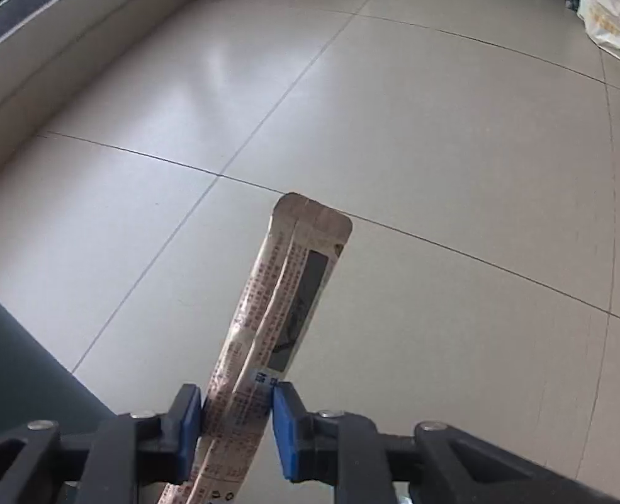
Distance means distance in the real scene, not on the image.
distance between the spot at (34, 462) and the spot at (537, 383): 0.538 meters
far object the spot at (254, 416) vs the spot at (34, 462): The spot at (254, 416)
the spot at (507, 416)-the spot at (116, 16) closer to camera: The spot at (507, 416)
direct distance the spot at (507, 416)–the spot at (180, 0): 1.190 meters
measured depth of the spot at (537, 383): 0.487 meters
